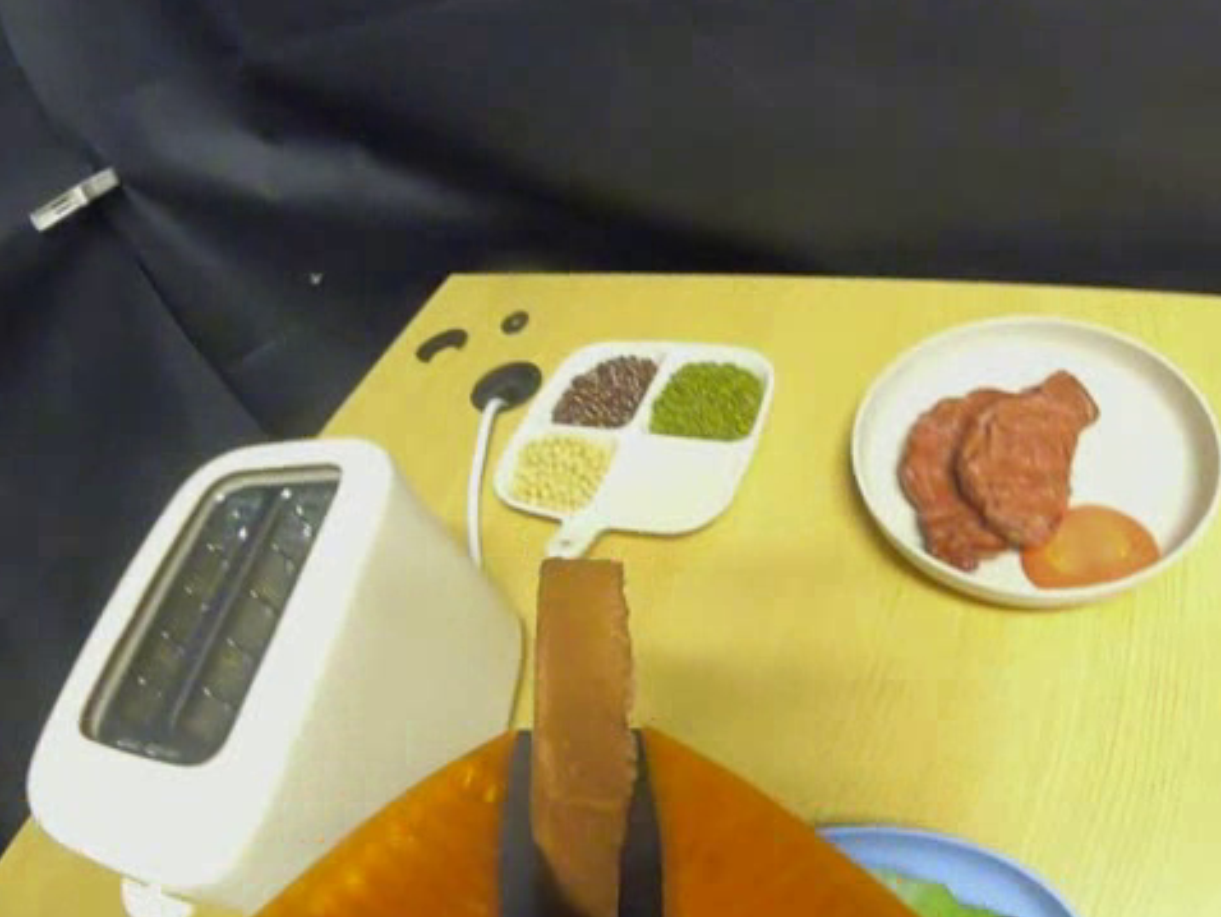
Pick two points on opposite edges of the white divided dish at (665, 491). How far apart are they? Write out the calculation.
Real size ~ 15.7 cm
Edges: (504, 449), (754, 449)
Apparent size = 754 - 504 = 250 px
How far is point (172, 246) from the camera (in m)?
0.853
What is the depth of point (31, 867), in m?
0.364
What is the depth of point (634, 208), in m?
0.672
